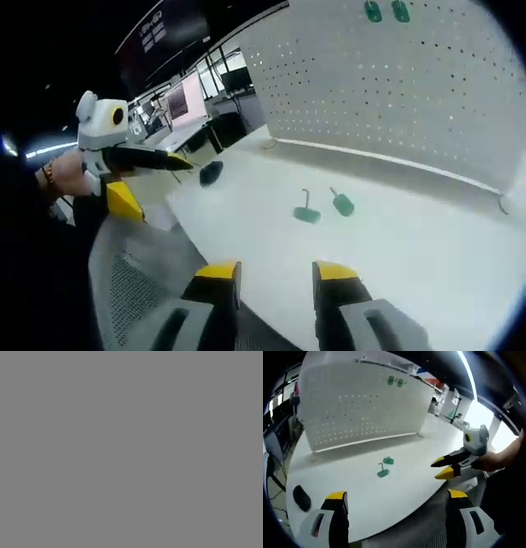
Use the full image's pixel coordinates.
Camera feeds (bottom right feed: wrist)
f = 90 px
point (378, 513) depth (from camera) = 19.7 centimeters.
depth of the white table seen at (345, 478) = 25.3 centimeters.
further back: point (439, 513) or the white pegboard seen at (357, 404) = The white pegboard seen at (357, 404).
